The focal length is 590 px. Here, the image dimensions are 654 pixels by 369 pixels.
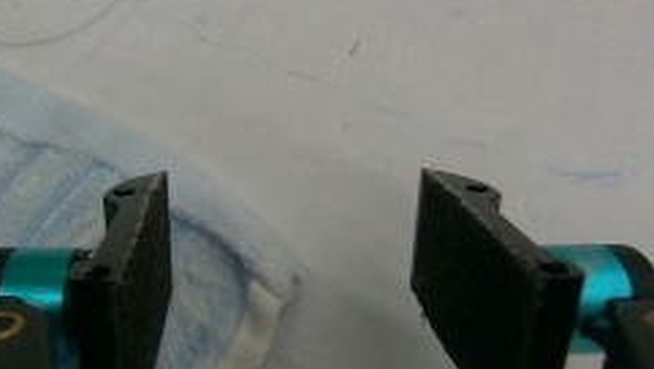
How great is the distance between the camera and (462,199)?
87mm

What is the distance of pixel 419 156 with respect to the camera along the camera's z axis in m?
0.13

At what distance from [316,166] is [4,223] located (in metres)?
0.07

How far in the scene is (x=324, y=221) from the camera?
12.4 cm

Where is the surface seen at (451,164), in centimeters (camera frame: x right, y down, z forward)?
(2.6, -0.4, 13.2)

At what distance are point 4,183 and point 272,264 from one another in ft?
0.20

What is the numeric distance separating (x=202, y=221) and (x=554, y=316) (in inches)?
2.83

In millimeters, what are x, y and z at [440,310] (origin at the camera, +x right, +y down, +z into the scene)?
(17, 19, 92)

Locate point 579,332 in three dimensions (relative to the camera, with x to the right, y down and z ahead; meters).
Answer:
(0.030, 0.018, 0.077)

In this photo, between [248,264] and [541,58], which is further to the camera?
[541,58]

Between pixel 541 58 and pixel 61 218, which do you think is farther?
pixel 541 58

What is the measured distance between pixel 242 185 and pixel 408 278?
3.9 cm

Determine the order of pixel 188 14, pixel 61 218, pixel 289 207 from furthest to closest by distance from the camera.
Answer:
pixel 188 14 > pixel 289 207 > pixel 61 218

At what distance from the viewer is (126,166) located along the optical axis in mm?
120

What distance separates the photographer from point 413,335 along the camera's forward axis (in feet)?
0.38

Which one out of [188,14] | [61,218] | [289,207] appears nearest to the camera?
[61,218]

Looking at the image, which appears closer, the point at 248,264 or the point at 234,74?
the point at 248,264

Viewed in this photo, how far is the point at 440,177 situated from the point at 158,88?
0.238 feet

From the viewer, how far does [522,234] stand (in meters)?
0.08

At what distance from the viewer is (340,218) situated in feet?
0.41

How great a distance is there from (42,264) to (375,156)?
0.251ft

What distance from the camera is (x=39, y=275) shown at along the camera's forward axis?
0.236 feet

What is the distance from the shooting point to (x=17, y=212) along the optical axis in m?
0.12
